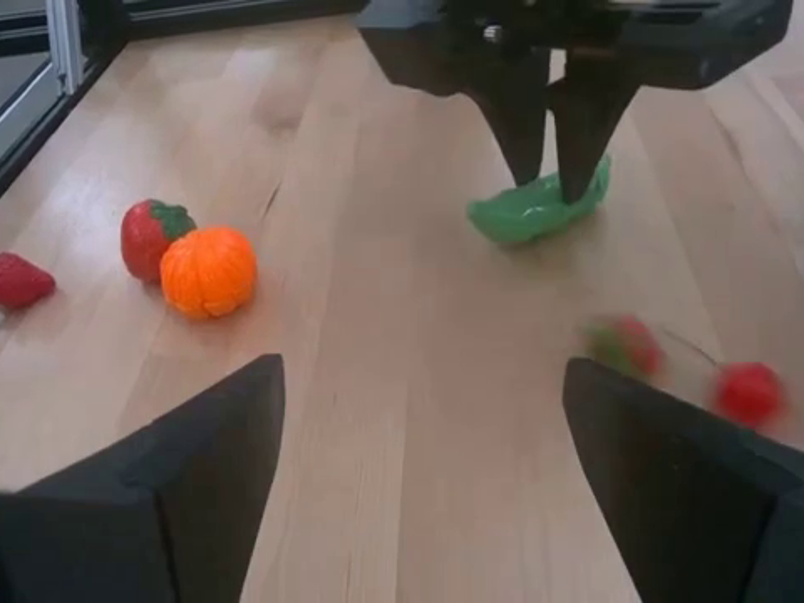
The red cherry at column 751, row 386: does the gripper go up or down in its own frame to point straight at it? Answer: down
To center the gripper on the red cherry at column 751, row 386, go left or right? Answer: right
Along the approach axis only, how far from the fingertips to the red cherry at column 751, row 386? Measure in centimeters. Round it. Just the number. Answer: 10
